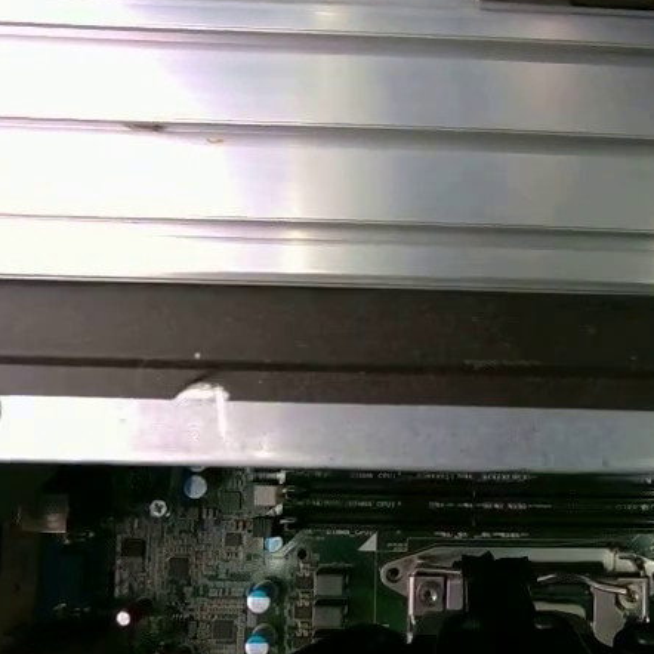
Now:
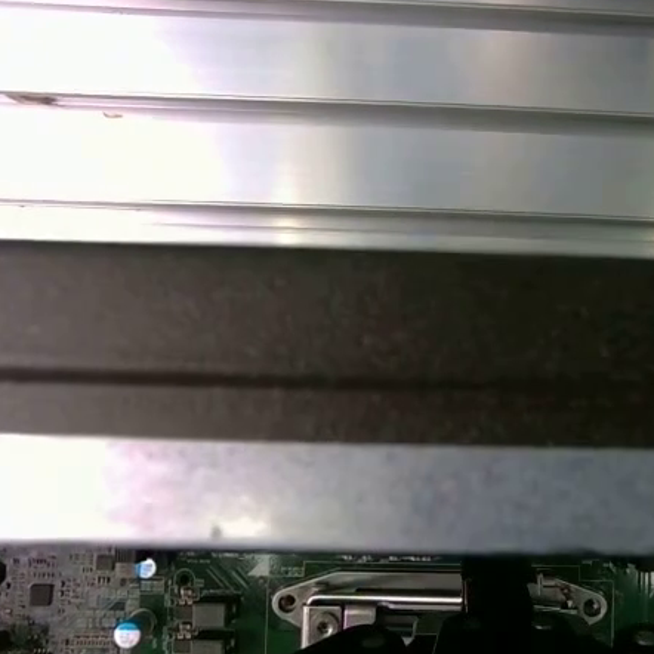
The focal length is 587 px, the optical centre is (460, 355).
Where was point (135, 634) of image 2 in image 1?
[265, 600]
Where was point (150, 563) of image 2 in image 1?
[277, 539]
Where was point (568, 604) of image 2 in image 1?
[640, 573]
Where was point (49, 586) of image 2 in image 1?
[185, 560]
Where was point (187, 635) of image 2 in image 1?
[306, 603]
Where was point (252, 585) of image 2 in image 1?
[361, 559]
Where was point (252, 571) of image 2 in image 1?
[361, 547]
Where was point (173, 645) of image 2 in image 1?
[294, 612]
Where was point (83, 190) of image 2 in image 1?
[193, 208]
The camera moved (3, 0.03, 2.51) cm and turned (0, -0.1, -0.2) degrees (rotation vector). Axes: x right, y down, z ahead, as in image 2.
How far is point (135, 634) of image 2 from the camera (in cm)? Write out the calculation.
Match in image 1: (265, 600)
Lens distortion: small
With the camera's turn undone = (265, 600) rotated by (0, 0.1, 0.2) degrees = (265, 599)
Disparity in x = 265 - 135 = 130 px
Pixels from centre = 265 - 460 = -195 px
Depth = (focal length * move right - pixels from centre * move ahead) / disparity = (587 * 3 - (-195) * 2.51) / 130 = (1761 - (-489.45)) / 130 = 2250.45 / 130 = 17.3 cm
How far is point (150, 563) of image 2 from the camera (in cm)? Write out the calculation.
Match in image 1: (277, 539)
Lens distortion: small
With the camera's turn undone = (277, 539) rotated by (0, 0.1, 0.2) degrees = (277, 538)
Disparity in x = 277 - 150 = 127 px
Pixels from centre = 277 - 460 = -183 px
Depth = (focal length * move right - pixels from centre * move ahead) / disparity = (587 * 3 - (-183) * 2.51) / 127 = (1761 - (-459.33)) / 127 = 2220.33 / 127 = 17.5 cm
